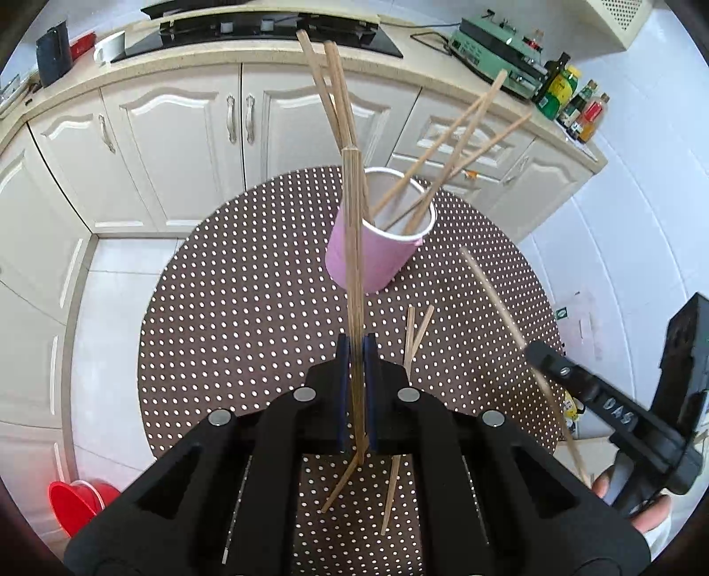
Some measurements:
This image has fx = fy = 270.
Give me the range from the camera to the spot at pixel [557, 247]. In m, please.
It's roughly 0.95m from the lens.
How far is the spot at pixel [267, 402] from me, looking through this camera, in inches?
Close to 9in.
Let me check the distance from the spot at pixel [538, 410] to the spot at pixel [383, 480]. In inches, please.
Roughly 9in.
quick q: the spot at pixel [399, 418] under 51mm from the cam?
No
